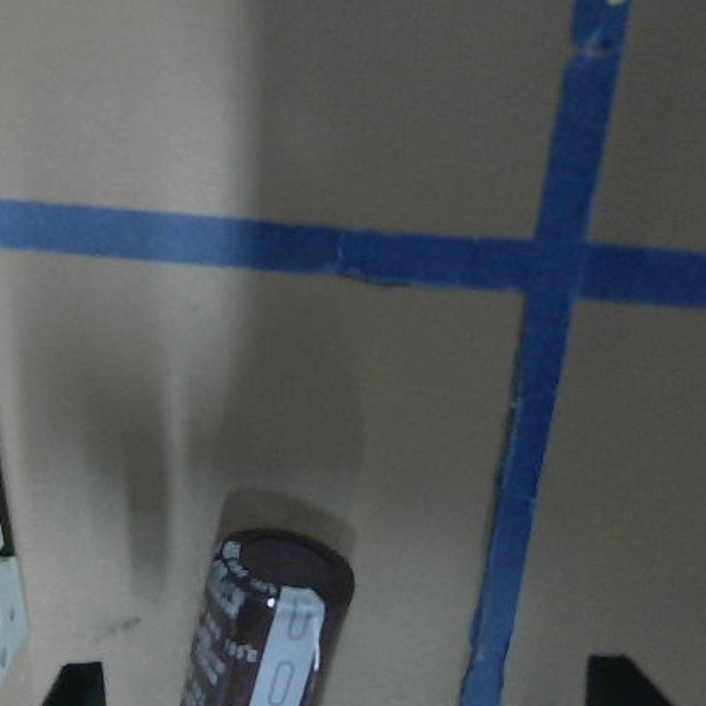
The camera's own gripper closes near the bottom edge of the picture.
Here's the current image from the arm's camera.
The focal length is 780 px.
Query: What depth does the camera see the capacitor at (millimetres)? Roughly is fine. Format: JSON
Result: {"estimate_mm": 154}
Query: What side-to-side motion aligns the claw with the capacitor (millimetres)? Roughly is fine. Format: JSON Count right as positive.
Result: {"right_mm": -16}
Query: wrist camera vertical offset from the tool axis to the capacitor
Answer in millimetres. Roughly is fine. Format: JSON Use signs: + is down.
Result: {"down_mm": -5}
